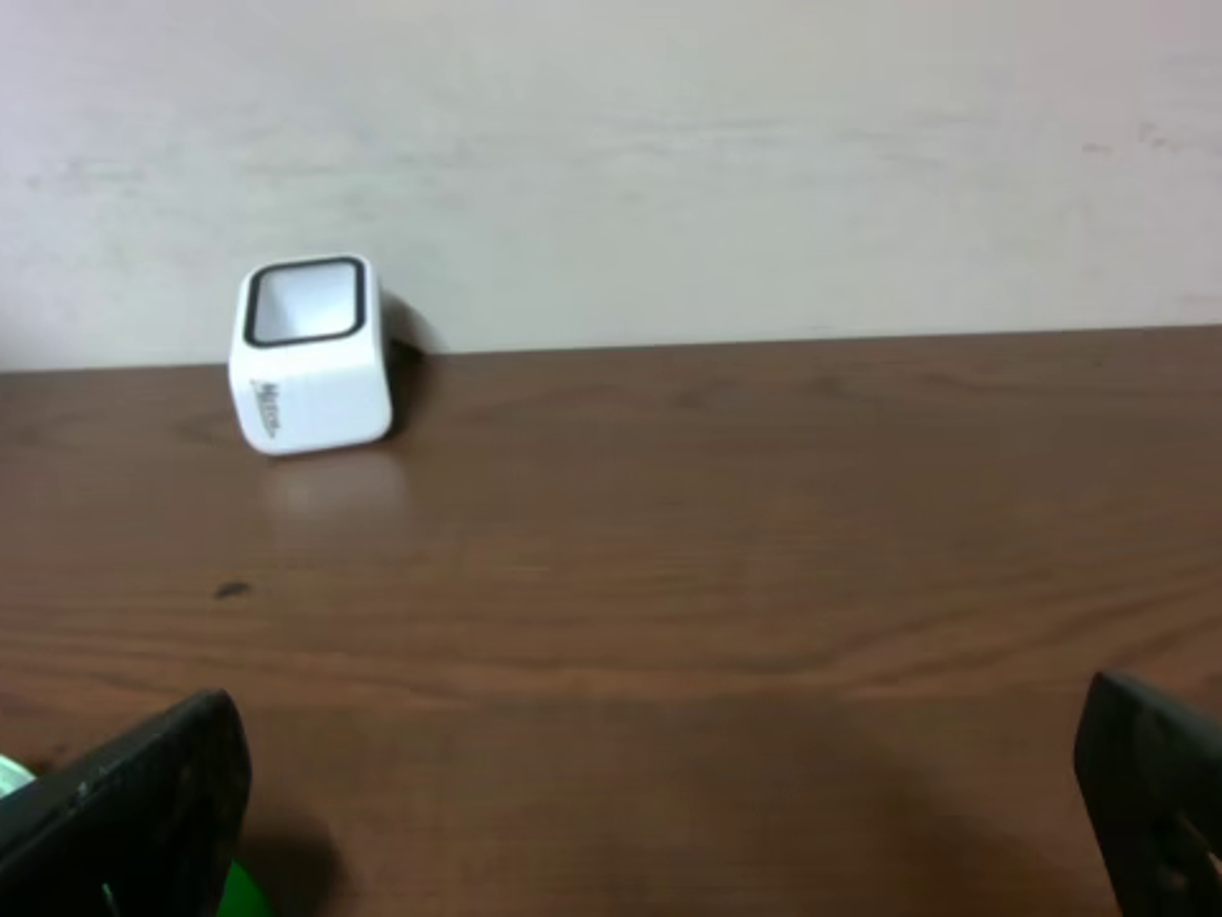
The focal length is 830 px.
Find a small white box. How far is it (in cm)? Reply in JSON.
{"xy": [306, 352], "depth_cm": 46.8}
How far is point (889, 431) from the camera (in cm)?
48.2
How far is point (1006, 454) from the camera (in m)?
0.455
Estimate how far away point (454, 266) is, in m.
0.580
